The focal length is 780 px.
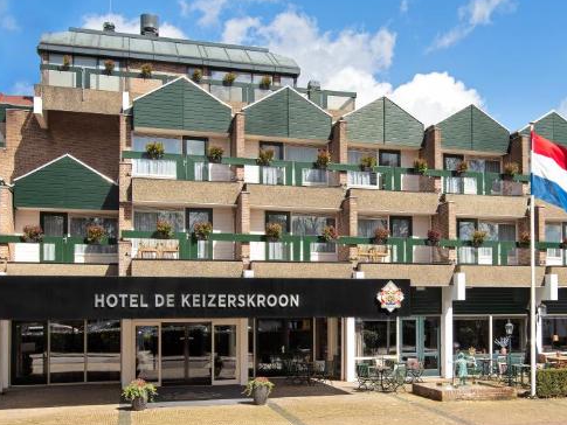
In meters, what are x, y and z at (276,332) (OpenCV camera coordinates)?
(-0.23, 4.44, 29.12)

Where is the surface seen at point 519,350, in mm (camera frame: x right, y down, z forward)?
(9502, 5595, 30512)

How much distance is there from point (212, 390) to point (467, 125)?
14870 mm

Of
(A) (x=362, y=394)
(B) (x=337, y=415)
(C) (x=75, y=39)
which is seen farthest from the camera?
(C) (x=75, y=39)

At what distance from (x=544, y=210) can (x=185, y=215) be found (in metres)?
14.4

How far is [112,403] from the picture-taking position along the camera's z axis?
77.8 ft

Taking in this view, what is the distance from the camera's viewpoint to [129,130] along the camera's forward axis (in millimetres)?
29541

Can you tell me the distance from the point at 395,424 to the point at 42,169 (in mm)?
16106

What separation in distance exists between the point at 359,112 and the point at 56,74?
39.5 feet

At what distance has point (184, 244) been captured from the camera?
27.3 metres

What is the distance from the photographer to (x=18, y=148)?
3203 centimetres

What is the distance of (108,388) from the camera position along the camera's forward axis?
2724cm

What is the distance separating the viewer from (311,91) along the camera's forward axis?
36.8 m

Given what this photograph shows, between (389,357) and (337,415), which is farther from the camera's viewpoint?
(389,357)

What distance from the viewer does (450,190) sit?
3037 centimetres

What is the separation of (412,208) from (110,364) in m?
12.4

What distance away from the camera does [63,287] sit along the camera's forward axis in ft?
73.1

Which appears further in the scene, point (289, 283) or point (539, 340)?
point (539, 340)

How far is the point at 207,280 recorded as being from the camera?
77.2ft

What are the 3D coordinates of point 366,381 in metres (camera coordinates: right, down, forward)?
(2.77, 5.64, 25.82)

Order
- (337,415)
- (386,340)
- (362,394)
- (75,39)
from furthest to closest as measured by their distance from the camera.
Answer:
1. (75,39)
2. (386,340)
3. (362,394)
4. (337,415)

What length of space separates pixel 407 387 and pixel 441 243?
568 cm
